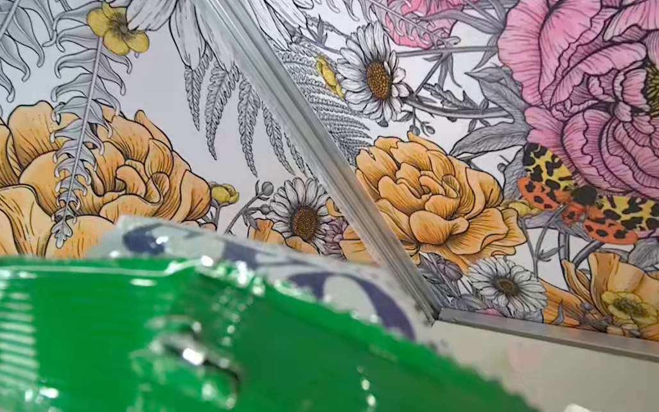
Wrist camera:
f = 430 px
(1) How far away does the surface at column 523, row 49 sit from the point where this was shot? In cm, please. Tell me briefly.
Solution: 43.4 cm, roughly.
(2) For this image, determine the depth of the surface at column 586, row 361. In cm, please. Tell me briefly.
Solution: Maybe 56.7 cm.
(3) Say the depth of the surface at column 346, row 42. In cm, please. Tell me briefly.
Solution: Close to 57.3 cm.
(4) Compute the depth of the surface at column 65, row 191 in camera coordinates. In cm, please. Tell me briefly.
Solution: 52.5 cm from the camera.
